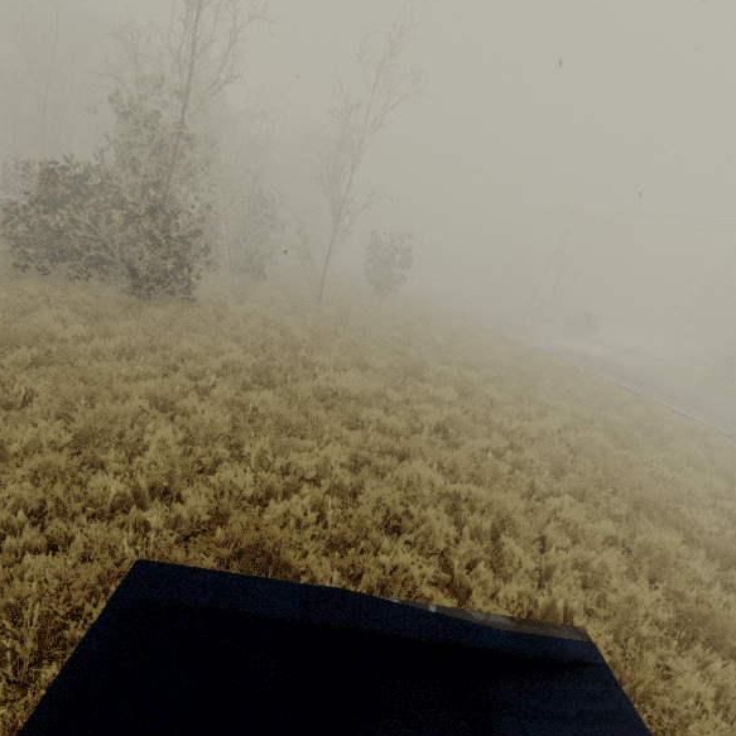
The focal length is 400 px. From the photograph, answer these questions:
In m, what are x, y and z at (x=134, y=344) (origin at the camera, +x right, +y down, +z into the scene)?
(-4.82, -0.50, 8.38)

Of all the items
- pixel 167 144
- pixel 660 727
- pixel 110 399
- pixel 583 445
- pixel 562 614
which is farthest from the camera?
pixel 167 144

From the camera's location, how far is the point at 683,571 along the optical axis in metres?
5.16

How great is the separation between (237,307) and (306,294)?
30.3ft

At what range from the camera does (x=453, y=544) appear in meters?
5.42

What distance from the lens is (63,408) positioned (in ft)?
18.8

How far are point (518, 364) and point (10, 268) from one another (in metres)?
17.2

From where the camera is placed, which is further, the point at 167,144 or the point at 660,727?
the point at 167,144

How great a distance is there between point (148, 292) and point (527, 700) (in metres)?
13.1

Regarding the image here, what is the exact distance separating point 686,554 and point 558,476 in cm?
275

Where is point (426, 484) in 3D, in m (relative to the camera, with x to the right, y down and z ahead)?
(0.86, 1.71, 5.95)

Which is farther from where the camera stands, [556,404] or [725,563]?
[556,404]

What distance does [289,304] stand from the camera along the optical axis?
1695cm

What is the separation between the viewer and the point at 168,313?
11.0m

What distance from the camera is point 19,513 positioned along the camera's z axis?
12.6ft

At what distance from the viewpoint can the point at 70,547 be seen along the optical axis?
4110 mm

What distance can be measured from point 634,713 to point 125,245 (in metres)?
16.3

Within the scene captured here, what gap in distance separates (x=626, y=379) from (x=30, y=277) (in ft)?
80.2

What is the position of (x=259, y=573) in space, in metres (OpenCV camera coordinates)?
(-1.06, 2.02, 3.99)

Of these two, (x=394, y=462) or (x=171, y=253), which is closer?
(x=394, y=462)

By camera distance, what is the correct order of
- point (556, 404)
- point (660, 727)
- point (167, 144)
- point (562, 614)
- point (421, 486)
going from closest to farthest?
point (660, 727) < point (562, 614) < point (421, 486) < point (556, 404) < point (167, 144)

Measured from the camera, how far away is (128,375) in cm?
759
